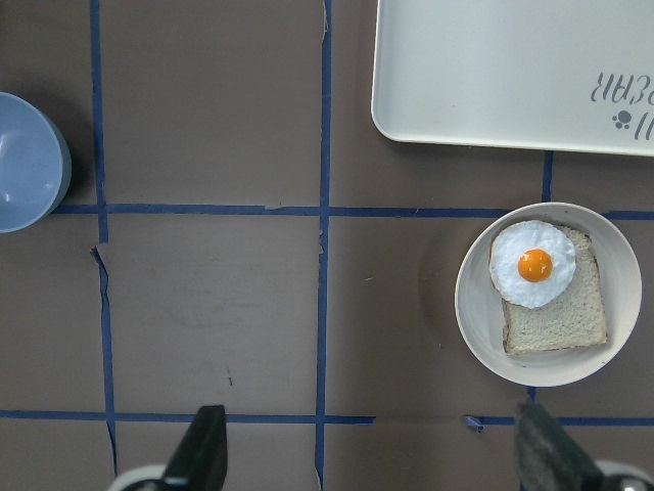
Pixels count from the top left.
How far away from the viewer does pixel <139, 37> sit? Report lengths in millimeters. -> Depth: 493 mm.
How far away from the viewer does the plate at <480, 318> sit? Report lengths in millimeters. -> Depth: 524 mm.
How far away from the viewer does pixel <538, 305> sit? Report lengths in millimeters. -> Depth: 504 mm.
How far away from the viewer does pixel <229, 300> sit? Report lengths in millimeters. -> Depth: 527 mm.
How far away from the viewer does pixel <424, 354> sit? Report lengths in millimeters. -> Depth: 537 mm.
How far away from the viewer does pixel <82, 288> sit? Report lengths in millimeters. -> Depth: 525 mm.
